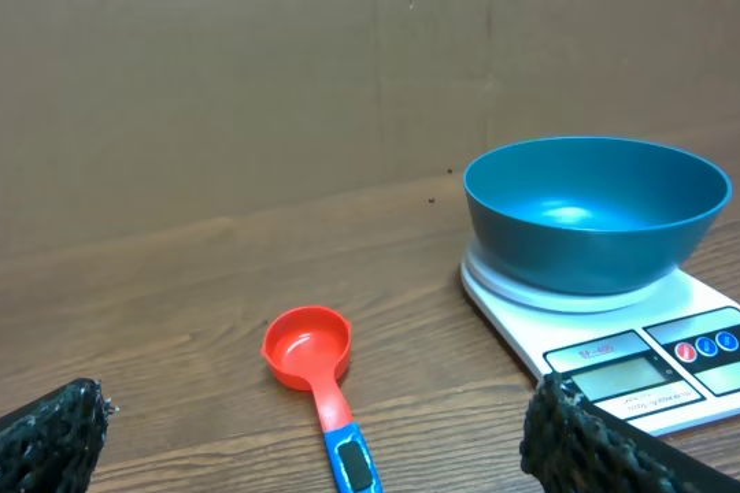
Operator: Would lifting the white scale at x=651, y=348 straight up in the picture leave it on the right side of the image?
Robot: yes
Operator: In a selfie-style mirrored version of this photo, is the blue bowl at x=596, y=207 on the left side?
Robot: yes
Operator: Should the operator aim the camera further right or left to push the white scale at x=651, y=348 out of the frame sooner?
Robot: left
